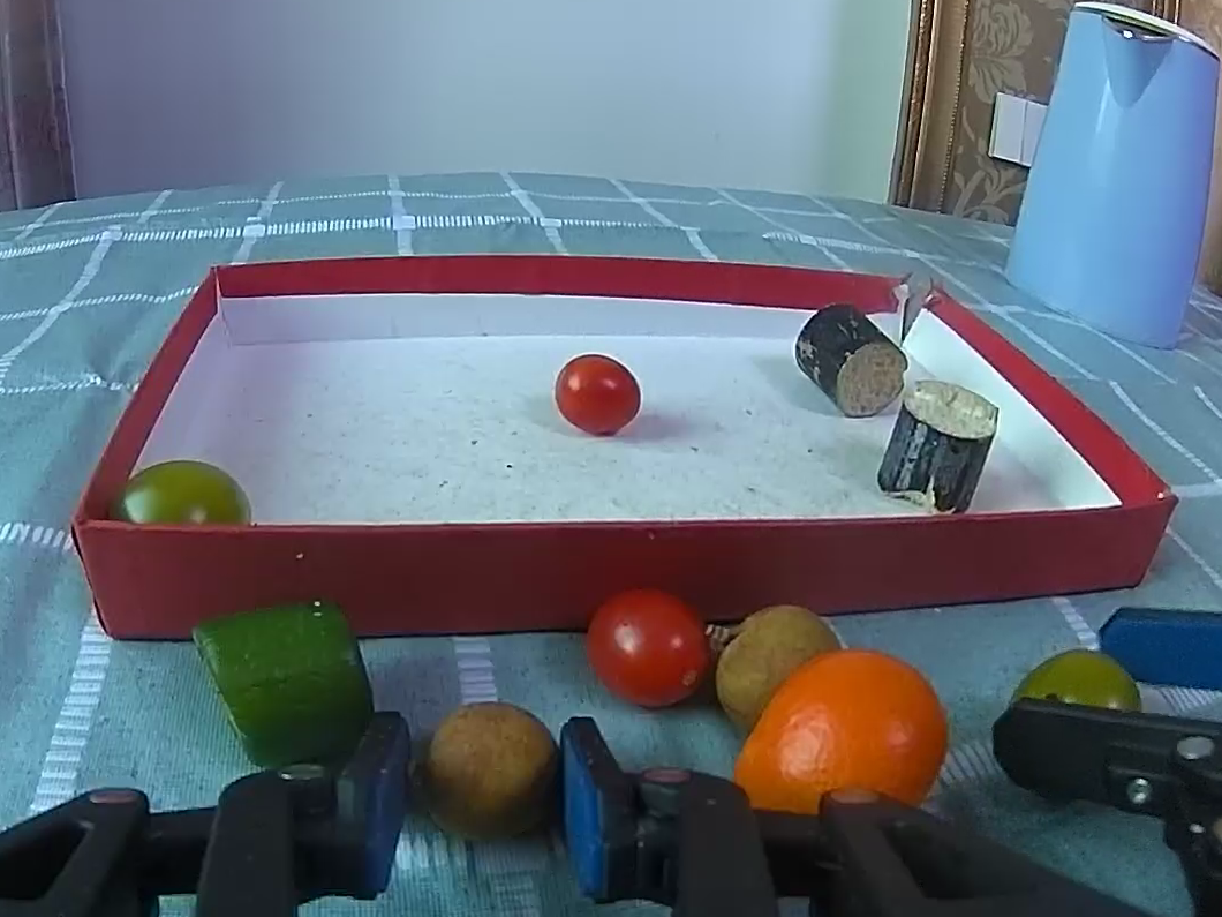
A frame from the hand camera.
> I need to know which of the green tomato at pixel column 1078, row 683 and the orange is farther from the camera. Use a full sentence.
Of the green tomato at pixel column 1078, row 683 and the orange, the one sitting further away is the green tomato.
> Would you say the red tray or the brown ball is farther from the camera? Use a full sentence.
Of the red tray and the brown ball, the more remote from the camera is the red tray.
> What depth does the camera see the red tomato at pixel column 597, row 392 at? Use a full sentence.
The camera's distance to the red tomato at pixel column 597, row 392 comes out to 10.6 inches.
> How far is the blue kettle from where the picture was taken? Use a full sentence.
The z-distance from the camera to the blue kettle is 16.6 inches.
